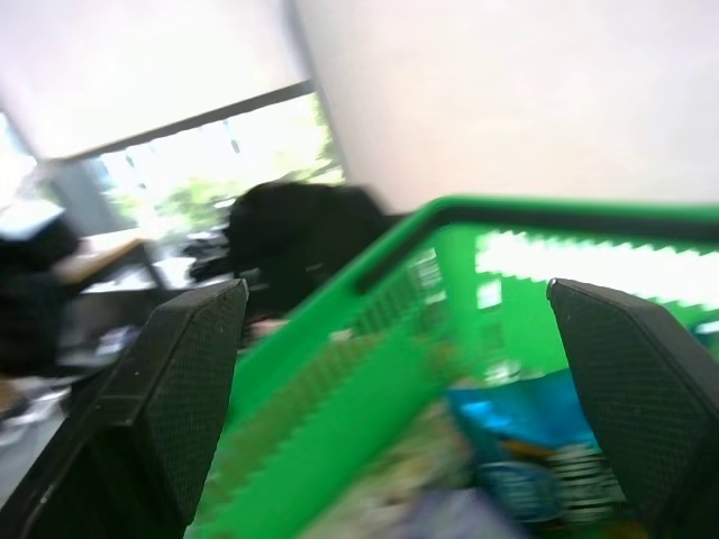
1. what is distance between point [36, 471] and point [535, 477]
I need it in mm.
220
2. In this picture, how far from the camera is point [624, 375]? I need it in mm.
76
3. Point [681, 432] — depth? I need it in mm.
62
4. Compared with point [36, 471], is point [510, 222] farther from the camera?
Yes
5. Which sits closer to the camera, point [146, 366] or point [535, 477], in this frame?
point [146, 366]
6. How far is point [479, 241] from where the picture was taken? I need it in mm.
328
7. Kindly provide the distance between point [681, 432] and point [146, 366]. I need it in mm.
77
